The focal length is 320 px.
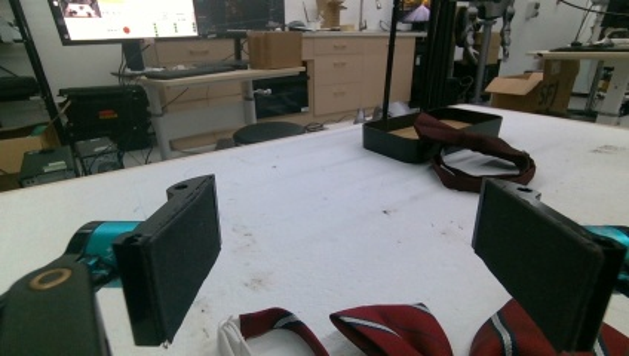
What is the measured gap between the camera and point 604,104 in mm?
1667

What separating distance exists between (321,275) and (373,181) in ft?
0.501

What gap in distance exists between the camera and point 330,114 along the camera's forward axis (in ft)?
10.316

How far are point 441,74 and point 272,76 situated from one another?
77.25 inches

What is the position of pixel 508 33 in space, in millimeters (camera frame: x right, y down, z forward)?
(2003, -1500, 3311)

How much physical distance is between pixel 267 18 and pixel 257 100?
92.8 cm

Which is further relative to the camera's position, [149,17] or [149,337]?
[149,17]

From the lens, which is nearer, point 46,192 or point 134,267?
point 134,267

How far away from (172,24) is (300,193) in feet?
5.233

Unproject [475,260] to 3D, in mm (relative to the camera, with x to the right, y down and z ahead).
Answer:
(106, 54, 211)

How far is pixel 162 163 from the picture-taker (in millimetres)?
393

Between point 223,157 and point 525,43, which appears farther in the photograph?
point 525,43

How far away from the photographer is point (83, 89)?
87.19 inches

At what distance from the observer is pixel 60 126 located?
2.098 m

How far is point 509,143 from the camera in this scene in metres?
0.445

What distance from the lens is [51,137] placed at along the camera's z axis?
1.938 metres

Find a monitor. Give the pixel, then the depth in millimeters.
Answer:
(122, 17), 1382 millimeters

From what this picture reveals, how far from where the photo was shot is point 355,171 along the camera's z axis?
1.174ft
